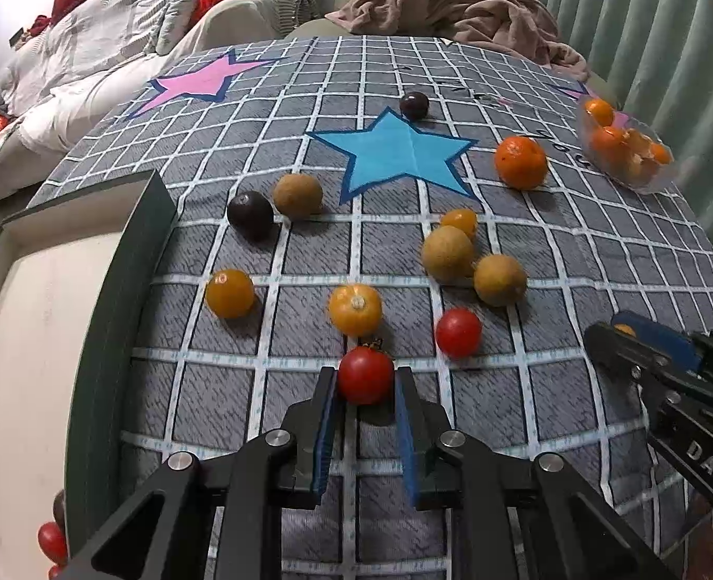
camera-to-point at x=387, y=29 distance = 62 cm.
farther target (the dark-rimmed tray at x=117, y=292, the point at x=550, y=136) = The point at x=550, y=136.
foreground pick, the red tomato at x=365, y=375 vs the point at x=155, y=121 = The red tomato at x=365, y=375.
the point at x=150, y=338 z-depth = 14 cm.
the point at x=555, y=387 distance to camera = 12 cm.
